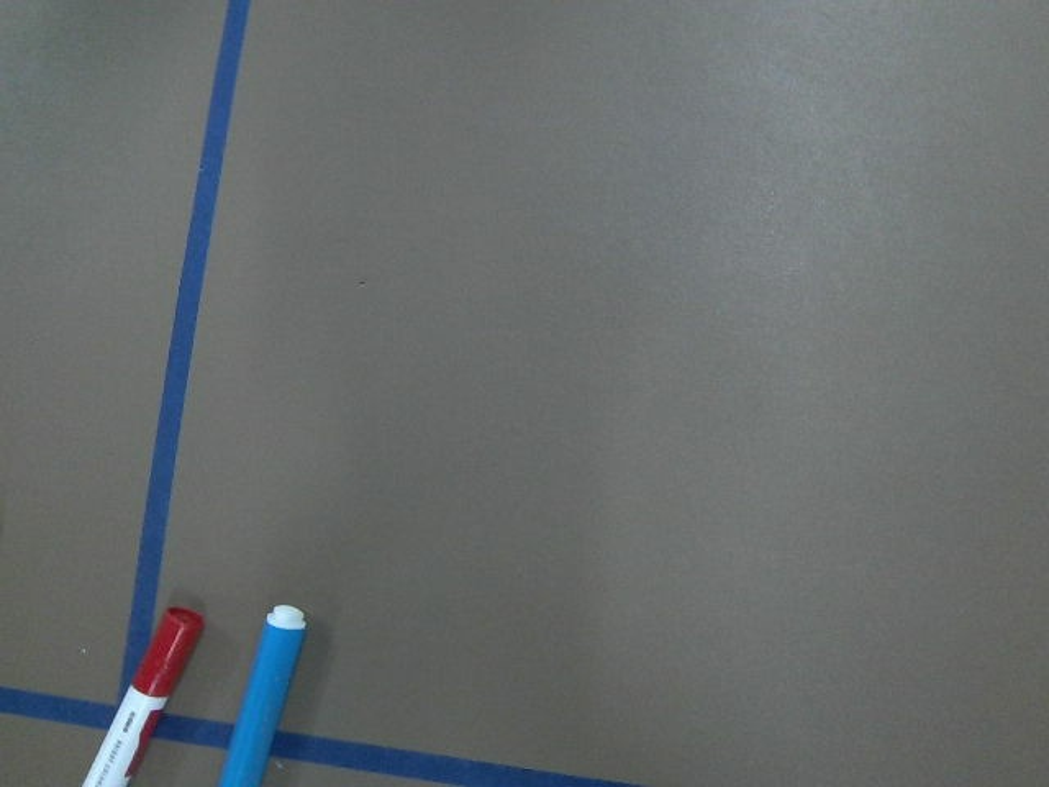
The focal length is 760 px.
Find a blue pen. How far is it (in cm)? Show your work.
Position in the image: (286, 623)
Edge pixels: (246, 693), (284, 704)
Apparent size = √((284 − 246)² + (704 − 693)²) = 40 px
Physical size ≈ 1.5 cm
Depth = focal length × physical size ÷ apparent size = 760 × 1.5 ÷ 40 = 28.5 cm
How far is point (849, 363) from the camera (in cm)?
29.3
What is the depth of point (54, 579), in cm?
31.1
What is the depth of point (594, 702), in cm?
28.6
